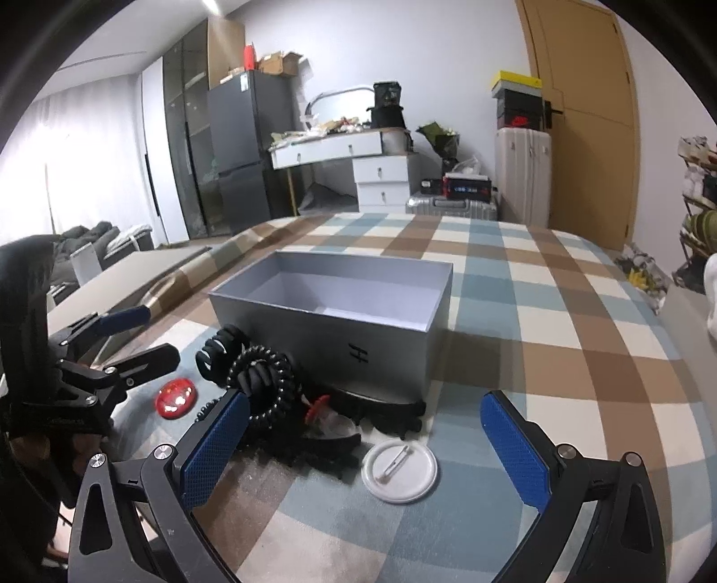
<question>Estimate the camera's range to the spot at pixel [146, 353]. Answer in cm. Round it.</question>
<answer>12 cm or so.</answer>
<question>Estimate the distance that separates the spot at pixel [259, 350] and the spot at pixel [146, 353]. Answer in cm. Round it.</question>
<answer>~7 cm</answer>
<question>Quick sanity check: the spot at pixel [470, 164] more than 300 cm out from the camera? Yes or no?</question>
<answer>No</answer>
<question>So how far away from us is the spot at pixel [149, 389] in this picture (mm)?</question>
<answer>Approximately 194 mm.</answer>
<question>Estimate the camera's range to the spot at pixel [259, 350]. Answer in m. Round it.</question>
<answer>The spot at pixel [259, 350] sits about 0.16 m away.</answer>
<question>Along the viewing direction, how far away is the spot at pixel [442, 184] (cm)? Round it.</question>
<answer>Roughly 132 cm from the viewpoint.</answer>
